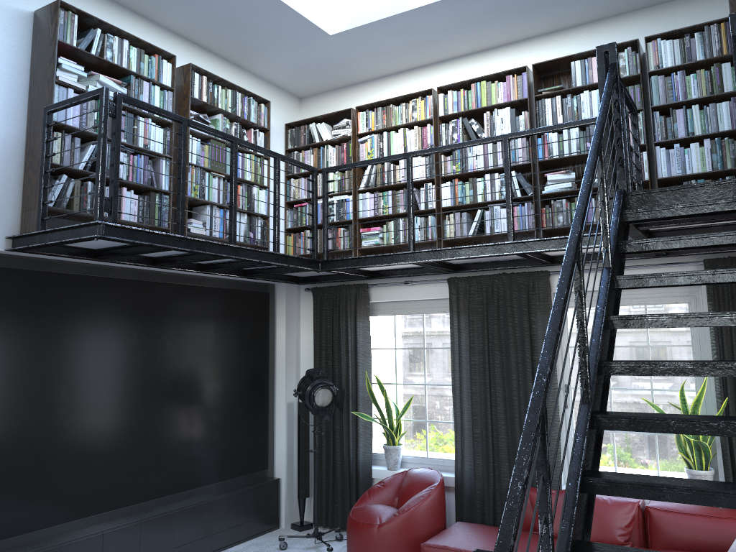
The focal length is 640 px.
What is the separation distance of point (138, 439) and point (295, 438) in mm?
1887

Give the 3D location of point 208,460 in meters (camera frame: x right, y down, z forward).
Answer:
(-1.42, 1.87, 5.68)

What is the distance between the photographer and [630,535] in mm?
4447

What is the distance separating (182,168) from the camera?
4.33 m

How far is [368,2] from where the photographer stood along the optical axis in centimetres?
552

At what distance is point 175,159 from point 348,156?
1.79 meters

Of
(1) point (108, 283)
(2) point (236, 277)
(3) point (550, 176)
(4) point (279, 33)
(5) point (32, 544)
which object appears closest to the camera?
(5) point (32, 544)

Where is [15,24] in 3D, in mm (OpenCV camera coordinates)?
(-2421, -1550, 4374)

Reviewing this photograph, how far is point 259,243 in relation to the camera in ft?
19.5

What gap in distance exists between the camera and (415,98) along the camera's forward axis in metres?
6.17

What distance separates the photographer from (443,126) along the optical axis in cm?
588

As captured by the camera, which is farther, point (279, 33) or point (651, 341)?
point (279, 33)

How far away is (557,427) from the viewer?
5.24 meters

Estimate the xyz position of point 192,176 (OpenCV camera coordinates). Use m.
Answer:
(-1.45, -0.61, 5.27)

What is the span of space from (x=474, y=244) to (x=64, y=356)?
3.51 metres

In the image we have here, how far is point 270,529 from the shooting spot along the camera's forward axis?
6173 millimetres

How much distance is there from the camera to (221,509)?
5653mm

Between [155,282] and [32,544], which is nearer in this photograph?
[32,544]

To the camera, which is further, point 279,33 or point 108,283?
point 279,33

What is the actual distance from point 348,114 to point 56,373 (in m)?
3.67

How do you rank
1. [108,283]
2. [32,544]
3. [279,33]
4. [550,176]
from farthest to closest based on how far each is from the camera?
[279,33] → [550,176] → [108,283] → [32,544]

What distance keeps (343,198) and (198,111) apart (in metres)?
1.61

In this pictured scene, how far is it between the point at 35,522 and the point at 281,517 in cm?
258
